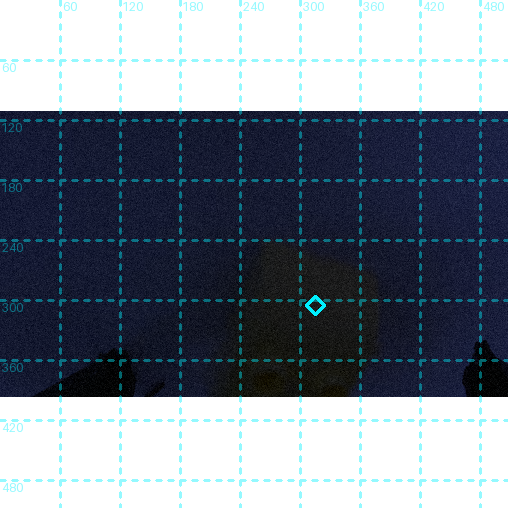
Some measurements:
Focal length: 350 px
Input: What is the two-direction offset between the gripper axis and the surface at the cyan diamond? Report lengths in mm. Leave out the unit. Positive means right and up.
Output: [4, 26]
